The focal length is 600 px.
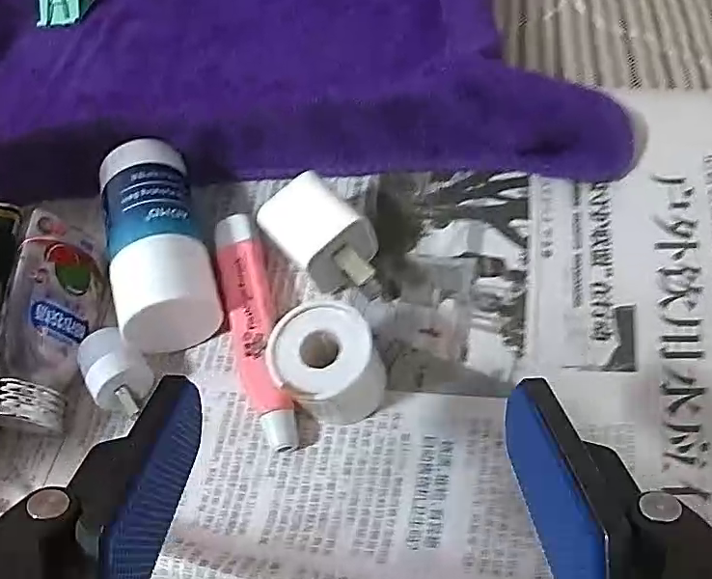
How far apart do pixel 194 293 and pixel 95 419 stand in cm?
6.7

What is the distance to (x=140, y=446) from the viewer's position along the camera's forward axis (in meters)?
0.088

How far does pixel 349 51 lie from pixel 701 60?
0.159 metres

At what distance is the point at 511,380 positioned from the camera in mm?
177

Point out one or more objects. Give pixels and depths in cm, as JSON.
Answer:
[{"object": "white tape roll", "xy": [328, 357], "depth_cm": 17.5}, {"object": "white plug", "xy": [318, 227], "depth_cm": 18.7}, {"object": "pink tube", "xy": [251, 314], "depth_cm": 19.5}, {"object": "blue-and-white bottle", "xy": [154, 246], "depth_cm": 18.8}]

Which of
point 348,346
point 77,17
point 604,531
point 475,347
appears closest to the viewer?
point 604,531

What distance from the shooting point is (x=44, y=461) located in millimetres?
196

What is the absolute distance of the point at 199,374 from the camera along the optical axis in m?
0.202

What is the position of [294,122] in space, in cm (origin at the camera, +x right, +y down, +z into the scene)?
(-2.2, -5.9, 20.3)

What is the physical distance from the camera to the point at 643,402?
162 millimetres

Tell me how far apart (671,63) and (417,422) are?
0.603ft

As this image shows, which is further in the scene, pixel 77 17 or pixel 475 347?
pixel 77 17

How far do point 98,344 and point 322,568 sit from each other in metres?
0.104

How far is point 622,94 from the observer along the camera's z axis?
8.20 inches

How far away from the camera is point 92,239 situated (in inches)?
8.83

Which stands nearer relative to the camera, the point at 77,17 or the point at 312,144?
the point at 312,144

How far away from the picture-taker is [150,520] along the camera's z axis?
0.082 meters

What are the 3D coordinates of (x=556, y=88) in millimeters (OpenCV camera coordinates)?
(66, -65, 179)
